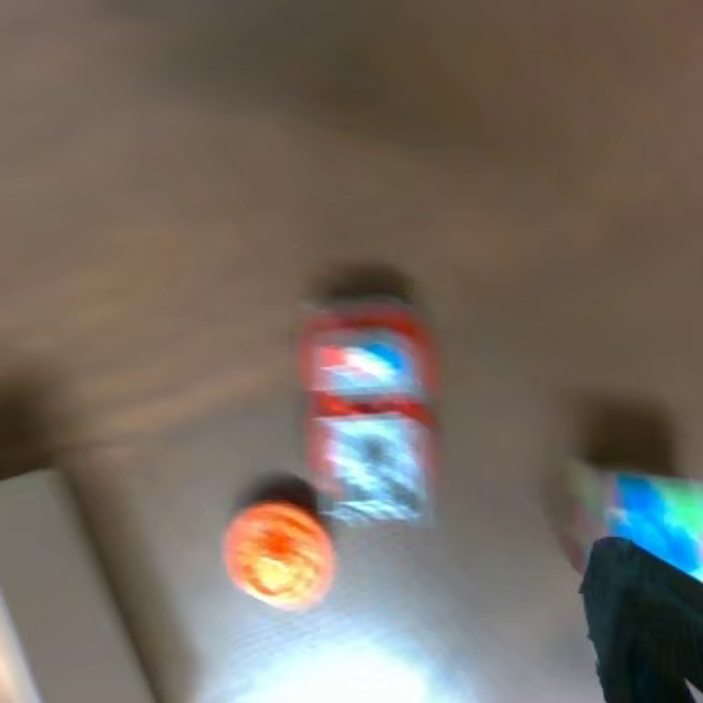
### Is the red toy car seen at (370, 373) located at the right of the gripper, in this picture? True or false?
true

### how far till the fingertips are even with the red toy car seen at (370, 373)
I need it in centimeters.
19cm

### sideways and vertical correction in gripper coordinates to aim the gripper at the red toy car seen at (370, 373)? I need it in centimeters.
right: 4cm, down: 6cm

